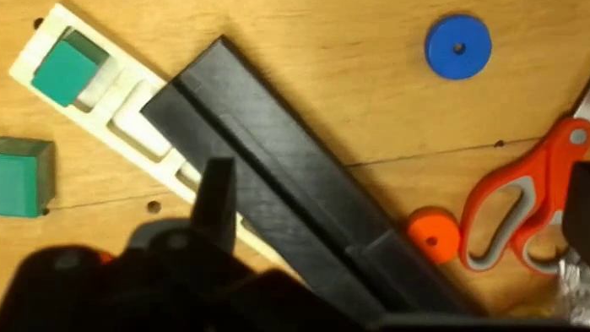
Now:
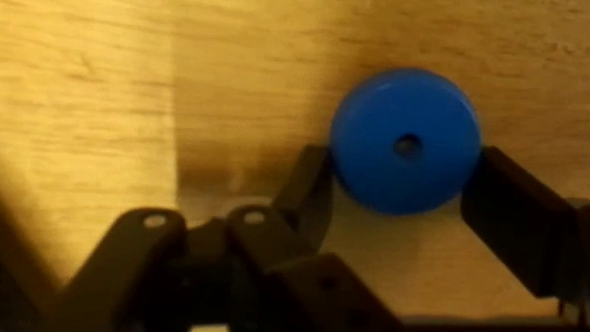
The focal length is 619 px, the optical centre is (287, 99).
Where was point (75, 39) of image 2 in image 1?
[320, 32]
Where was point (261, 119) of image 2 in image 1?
[402, 48]
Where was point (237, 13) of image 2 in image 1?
[384, 6]
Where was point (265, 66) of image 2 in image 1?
[400, 25]
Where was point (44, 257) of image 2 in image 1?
[319, 131]
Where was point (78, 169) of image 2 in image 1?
[328, 88]
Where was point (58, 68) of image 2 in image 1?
[314, 45]
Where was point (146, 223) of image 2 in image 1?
on the gripper
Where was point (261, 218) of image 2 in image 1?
on the gripper
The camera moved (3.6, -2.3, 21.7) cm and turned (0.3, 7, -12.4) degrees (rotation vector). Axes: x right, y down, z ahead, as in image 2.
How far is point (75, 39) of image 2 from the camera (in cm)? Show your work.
In image 1: (320, 32)
Lens distortion: small
With the camera's turn undone = (320, 32) rotated by (-0.3, -7, 12.4) degrees = (258, 36)
Disparity in x = 258 - 75 = 183 px
Pixels from centre = 258 - 287 = -29 px
Depth = (focal length * move right - pixels from centre * move ahead) / disparity = (619 * 3.6 - (-29) * 21.7) / 183 = (2228.4 - (-629.3)) / 183 = 2857.7 / 183 = 15.6 cm
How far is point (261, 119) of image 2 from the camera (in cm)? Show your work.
In image 1: (402, 48)
Lens distortion: small
With the camera's turn undone = (402, 48) rotated by (-0.3, -7, 12.4) degrees = (333, 69)
Disparity in x = 333 - 261 = 72 px
Pixels from centre = 333 - 287 = 46 px
Depth = (focal length * move right - pixels from centre * move ahead) / disparity = (619 * 3.6 - 46 * 21.7) / 72 = (2228.4 - 998.2) / 72 = 1230.2 / 72 = 17.1 cm
